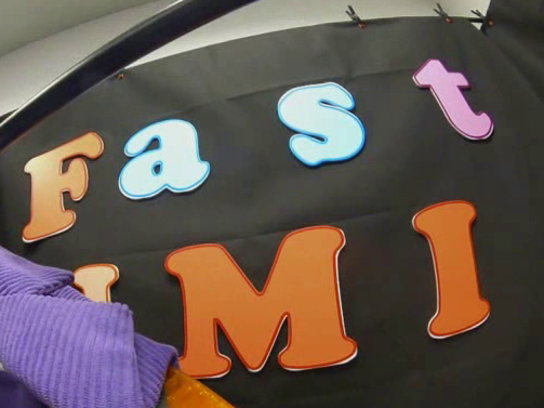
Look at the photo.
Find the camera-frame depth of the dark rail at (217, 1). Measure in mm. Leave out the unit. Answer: 131
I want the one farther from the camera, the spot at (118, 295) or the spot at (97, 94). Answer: spot at (97, 94)
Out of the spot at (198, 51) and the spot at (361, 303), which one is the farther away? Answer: spot at (198, 51)
